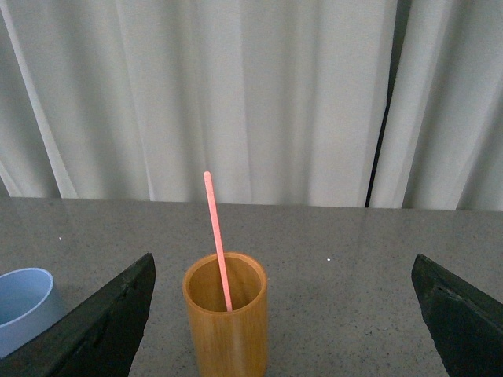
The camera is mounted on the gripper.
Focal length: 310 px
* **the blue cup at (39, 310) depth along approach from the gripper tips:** 0.131 metres.
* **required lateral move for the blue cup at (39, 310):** Left.
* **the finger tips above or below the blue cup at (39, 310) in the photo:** Above.
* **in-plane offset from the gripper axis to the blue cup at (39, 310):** 0.220 metres left and 0.187 metres down.
